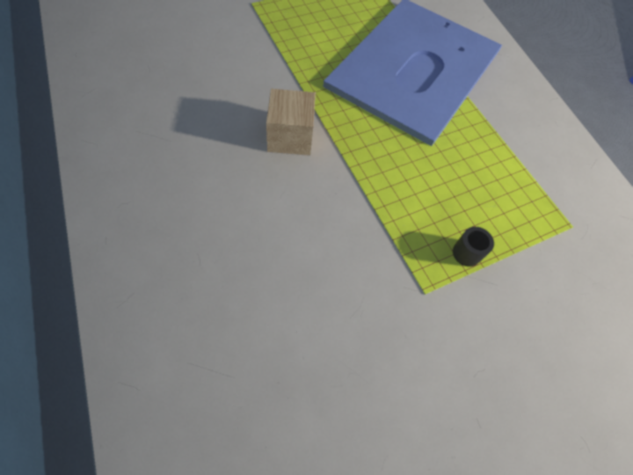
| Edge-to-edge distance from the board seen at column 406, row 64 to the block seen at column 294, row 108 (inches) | 2.3 in |
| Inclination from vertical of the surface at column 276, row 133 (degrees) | 0 degrees |
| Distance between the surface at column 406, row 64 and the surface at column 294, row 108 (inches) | 8.2 in |
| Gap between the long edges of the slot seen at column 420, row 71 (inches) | 1.9 in |
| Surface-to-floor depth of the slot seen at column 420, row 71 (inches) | 0.3 in |
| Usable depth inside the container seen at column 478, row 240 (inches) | 1.1 in |
